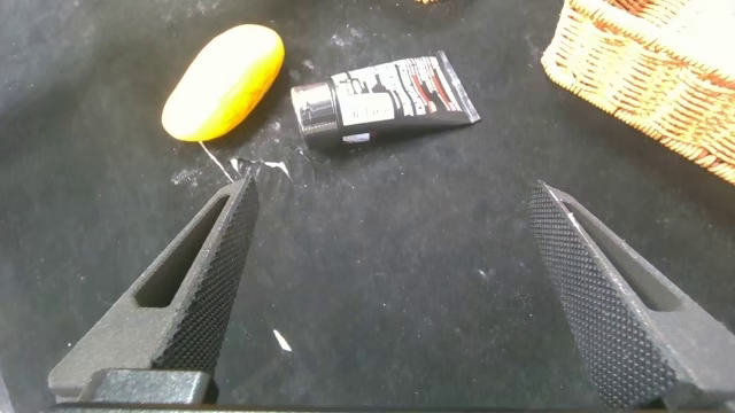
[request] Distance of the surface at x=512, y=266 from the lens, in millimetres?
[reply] 231mm
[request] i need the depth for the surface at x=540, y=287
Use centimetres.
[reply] 22.3cm
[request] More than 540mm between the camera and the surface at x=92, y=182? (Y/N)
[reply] N
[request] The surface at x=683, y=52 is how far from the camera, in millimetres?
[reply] 189mm
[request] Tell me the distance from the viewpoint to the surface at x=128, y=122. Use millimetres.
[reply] 358mm
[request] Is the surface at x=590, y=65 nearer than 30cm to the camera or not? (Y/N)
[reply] Y
